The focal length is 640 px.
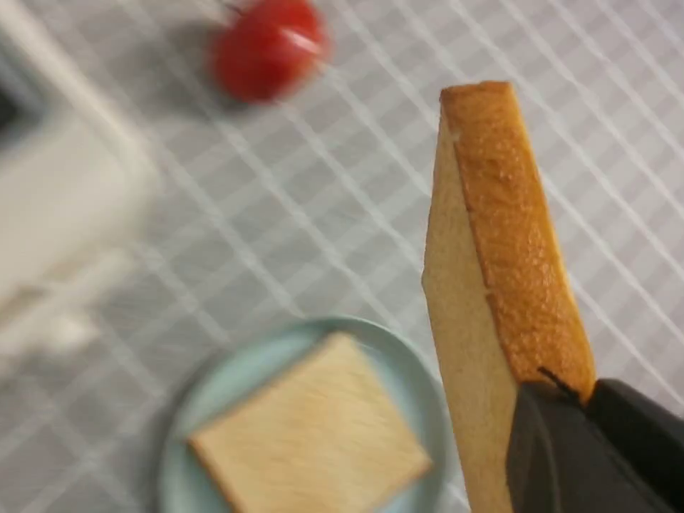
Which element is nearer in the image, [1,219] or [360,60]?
[1,219]

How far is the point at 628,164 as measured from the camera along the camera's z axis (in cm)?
62.6

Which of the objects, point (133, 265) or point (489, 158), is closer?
point (489, 158)

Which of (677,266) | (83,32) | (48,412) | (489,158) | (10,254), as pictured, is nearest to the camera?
(489,158)

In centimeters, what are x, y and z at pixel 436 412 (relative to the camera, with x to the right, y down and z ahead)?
(6.9, 11.4, 47.3)

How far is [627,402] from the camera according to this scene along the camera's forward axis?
10.4 centimetres

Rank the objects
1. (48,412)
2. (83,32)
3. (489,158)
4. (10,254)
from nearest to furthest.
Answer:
(489,158), (10,254), (48,412), (83,32)

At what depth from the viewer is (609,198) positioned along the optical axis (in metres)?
0.605

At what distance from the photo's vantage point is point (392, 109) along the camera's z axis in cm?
56.3

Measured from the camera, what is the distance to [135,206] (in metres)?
0.282

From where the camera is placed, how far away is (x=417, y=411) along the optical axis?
46.9cm

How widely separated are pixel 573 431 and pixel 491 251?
36 mm

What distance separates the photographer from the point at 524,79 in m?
0.620

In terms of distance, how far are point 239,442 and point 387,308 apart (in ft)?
0.530

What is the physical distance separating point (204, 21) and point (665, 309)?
1.541 ft

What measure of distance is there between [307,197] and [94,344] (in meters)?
0.193

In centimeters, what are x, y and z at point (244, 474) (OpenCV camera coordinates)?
(-5.8, 13.0, 38.1)

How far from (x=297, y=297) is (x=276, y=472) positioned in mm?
132

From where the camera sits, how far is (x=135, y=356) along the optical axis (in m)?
0.417

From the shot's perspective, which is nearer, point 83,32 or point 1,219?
point 1,219

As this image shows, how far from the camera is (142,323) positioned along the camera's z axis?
0.426 metres

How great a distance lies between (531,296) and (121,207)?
0.684 feet

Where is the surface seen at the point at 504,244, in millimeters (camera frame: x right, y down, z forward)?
(29, -2, 118)
